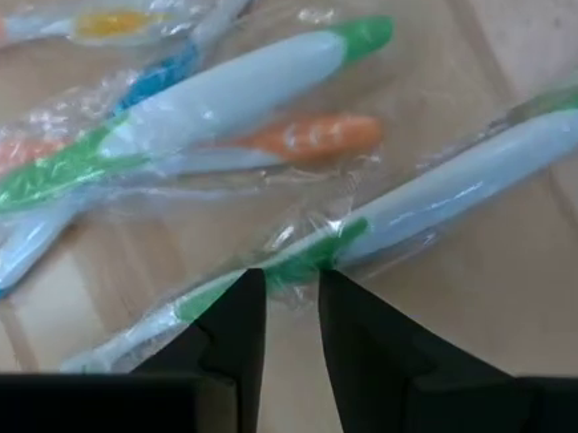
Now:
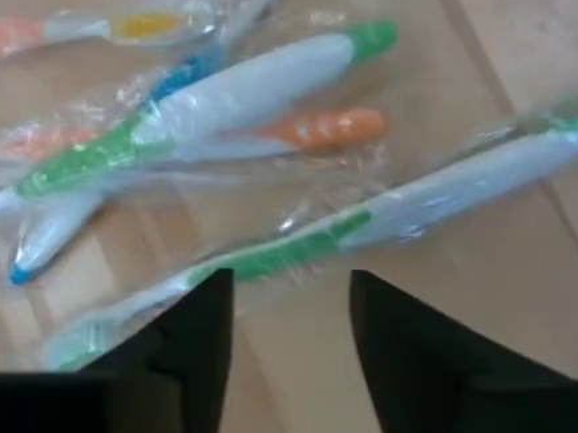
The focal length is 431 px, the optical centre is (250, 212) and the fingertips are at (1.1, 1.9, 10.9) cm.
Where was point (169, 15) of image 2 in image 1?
[137, 12]
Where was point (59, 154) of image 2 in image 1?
[20, 169]
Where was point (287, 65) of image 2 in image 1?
[270, 68]
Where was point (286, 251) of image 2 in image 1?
[277, 272]
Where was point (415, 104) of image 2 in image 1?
[414, 107]
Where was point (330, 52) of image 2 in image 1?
[318, 53]
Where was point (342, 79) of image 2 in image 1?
[331, 81]
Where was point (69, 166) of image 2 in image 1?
[32, 183]
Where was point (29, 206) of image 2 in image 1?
out of view
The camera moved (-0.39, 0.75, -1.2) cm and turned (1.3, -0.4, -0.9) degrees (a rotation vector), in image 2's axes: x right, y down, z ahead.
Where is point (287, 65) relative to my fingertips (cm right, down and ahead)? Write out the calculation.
Match in image 1: (270, 68)
Lens distortion: small
With the camera's turn undone = (270, 68) rotated by (-1.3, 0.4, 0.9) degrees = (275, 79)
Shift in y = 79 - 65 = 14 px
Pixels from centre = 79 - 212 = -133 px
Depth = (focal length · move down - pixels from centre · move ahead) / shift = (431 · 0.75 - (-133) · (-1.2)) / 14 = (323.25 - 159.6) / 14 = 163.65 / 14 = 11.7 cm
Right of the camera = (x - centre x) · depth / focal length = (287 - 250) · 11.7 / 431 = 1.0 cm
Down from the camera = (y - centre y) · depth / focal length = (65 - 212) · 11.7 / 431 = -4.0 cm
Offset = (right, down, depth) - fingertips = (1.0, -4.0, 11.7) - (1.1, 1.9, 10.9) = (-0.1, -5.9, 0.8) cm
Would closing now pinch that exact spot? no
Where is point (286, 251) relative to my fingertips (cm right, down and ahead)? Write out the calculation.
Match in image 1: (277, 272)
Lens distortion: small
With the camera's turn undone = (277, 272) rotated by (-1.3, 0.4, 0.9) degrees = (279, 282)
Shift in y = 282 - 251 = 31 px
Pixels from centre = 282 - 212 = 70 px
Depth = (focal length · move down - pixels from centre · move ahead) / shift = (431 · 0.75 - 70 · (-1.2)) / 31 = (323.25 - (-84)) / 31 = 407.25 / 31 = 13.1 cm
Right of the camera = (x - centre x) · depth / focal length = (286 - 250) · 13.1 / 431 = 1.1 cm
Down from the camera = (y - centre y) · depth / focal length = (251 - 212) · 13.1 / 431 = 1.2 cm
Offset = (right, down, depth) - fingertips = (1.1, 1.2, 13.1) - (1.1, 1.9, 10.9) = (0.0, -0.7, 2.2) cm
Would closing now pinch that exact spot? no
